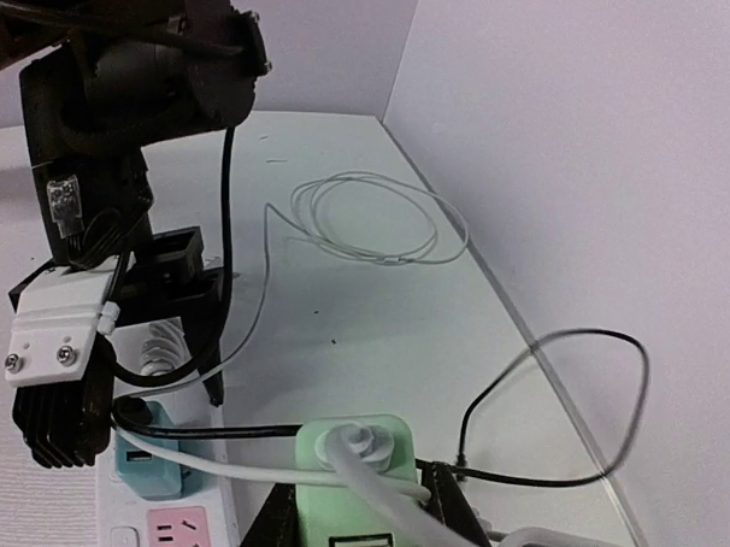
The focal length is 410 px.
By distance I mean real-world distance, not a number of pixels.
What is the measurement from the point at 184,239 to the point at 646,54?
0.350 meters

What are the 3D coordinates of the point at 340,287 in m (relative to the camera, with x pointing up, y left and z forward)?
(-0.013, 0.022, 0.377)

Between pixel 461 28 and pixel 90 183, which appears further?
pixel 461 28

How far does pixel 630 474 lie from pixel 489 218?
31.0 cm

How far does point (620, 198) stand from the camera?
290mm

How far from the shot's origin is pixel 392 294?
0.385m

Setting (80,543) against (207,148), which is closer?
(80,543)

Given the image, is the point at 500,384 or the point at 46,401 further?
the point at 500,384

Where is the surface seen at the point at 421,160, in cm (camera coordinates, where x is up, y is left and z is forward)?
(16.6, -8.2, 59.2)

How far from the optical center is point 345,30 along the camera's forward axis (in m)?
0.555

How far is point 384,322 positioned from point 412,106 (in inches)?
15.21

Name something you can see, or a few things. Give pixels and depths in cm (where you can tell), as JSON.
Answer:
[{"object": "teal plug", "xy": [145, 464], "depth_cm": 16.4}, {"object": "white cable", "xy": [229, 470]}, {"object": "pale green adapter", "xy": [337, 512], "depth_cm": 8.0}]

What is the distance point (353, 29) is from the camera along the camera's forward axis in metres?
0.556

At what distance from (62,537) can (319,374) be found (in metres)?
0.221

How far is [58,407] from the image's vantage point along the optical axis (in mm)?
112

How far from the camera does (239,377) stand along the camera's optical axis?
28.7 centimetres

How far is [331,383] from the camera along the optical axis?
0.995 ft

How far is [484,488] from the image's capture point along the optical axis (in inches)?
10.48
